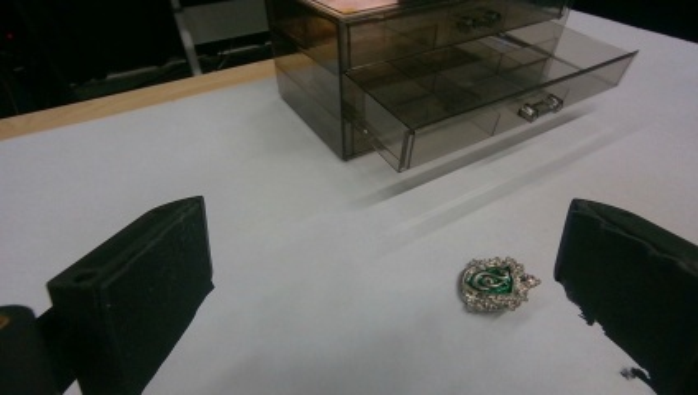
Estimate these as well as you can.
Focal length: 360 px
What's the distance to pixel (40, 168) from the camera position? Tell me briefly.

The photo places pixel (40, 168) at a depth of 11.3 inches.

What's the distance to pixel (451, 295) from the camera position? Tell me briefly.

The photo places pixel (451, 295) at a depth of 7.6 inches.

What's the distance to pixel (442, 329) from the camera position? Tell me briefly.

The photo places pixel (442, 329) at a depth of 7.1 inches.

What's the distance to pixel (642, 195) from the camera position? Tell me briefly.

The photo places pixel (642, 195) at a depth of 9.8 inches.

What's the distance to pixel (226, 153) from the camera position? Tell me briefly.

The photo places pixel (226, 153) at a depth of 11.6 inches.

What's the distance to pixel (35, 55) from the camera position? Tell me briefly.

The photo places pixel (35, 55) at a depth of 50.9 inches.

